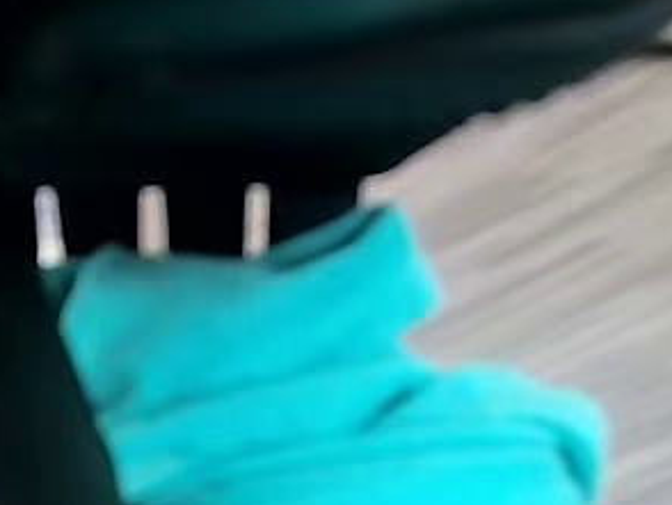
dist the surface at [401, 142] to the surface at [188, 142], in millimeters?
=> roughly 22 millimeters
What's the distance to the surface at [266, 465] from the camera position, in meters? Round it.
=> Somewhere near 0.10 meters.
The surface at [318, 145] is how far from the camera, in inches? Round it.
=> I'd estimate 3 inches.
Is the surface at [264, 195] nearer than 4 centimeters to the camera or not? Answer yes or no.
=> no
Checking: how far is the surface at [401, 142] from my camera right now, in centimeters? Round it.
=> Looks like 7 centimeters.
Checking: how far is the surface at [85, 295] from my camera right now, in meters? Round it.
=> Maybe 0.10 meters.
